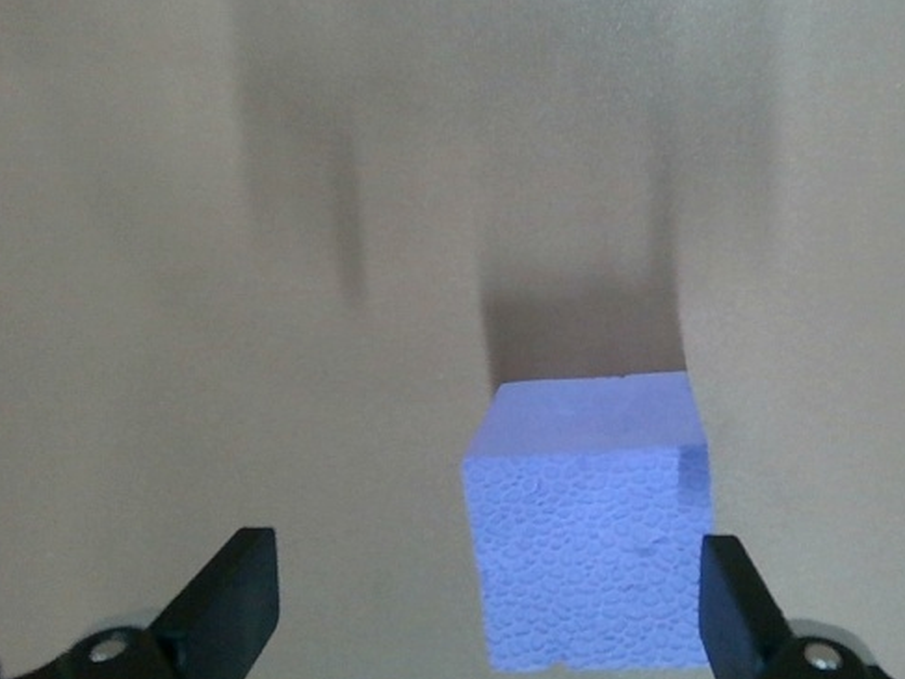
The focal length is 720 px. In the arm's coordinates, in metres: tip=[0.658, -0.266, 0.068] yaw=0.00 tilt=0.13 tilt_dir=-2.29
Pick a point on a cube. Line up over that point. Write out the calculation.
Cube: pixel (584, 521)
Spot straight below the gripper: (497, 543)
Error right in the picture ≈ 0.021 m
Error up in the picture ≈ 0.007 m
Picture right, in the arm's axes = (cos(yaw), sin(yaw)) = (cos(0.00), sin(0.00)) = (1.000, 0.000)
Picture up, in the arm's axes = (-sin(yaw), cos(yaw)) = (0.000, 1.000)
Move = error right × picture right + error up × picture up = 0.021 × (1.000, 0.000) + 0.007 × (0.000, 1.000) = (0.021, 0.007) m
Goal = tip + move = (0.658, -0.266) + (0.021, 0.007) = (0.679, -0.259) m
Distance to move = √(0.021² + 0.007²) = 0.022 m
Already lined up (within 0.02 m)? 0.022 ≥ 0.02, so no
